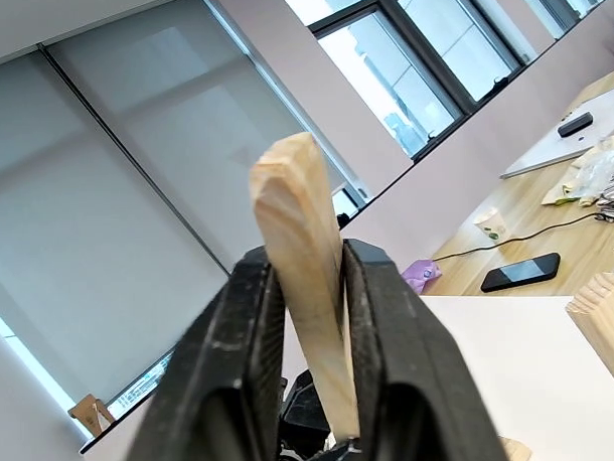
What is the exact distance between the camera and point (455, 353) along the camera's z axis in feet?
0.18

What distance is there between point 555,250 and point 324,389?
2.460ft

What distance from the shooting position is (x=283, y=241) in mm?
74

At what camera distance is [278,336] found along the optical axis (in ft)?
0.25

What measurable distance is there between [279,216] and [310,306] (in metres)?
0.03

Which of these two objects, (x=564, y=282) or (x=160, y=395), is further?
(x=564, y=282)

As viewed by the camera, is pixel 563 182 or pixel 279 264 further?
pixel 563 182

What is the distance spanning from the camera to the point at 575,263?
569 millimetres

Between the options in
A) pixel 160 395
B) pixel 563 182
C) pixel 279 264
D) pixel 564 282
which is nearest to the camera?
pixel 160 395

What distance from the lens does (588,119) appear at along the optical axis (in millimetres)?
1020

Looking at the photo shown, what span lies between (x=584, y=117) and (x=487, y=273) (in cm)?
75.2

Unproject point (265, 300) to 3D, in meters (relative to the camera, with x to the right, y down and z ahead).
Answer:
(-0.009, 0.015, 0.066)

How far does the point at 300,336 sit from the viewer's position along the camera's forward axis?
0.290ft

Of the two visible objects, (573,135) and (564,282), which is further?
(573,135)

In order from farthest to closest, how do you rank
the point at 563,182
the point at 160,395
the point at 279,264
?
the point at 563,182
the point at 279,264
the point at 160,395

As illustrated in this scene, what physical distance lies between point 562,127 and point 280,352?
4.775ft

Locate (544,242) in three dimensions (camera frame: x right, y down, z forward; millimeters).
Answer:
(538, 27, 691)

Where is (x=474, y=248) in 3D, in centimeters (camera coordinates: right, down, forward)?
(49.3, 5.2, 89.6)

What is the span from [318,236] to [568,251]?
0.75m

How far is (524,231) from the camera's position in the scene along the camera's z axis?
2.587ft

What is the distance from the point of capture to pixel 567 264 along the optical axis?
58.1cm

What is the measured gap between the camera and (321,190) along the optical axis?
8.1 centimetres
